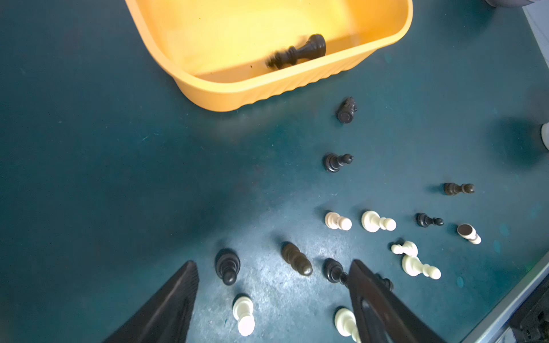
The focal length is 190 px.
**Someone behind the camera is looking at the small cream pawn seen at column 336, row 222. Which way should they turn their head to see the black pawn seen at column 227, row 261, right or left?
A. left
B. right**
A.

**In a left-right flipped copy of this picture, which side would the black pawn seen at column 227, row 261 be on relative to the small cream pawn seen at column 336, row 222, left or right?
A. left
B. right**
B.

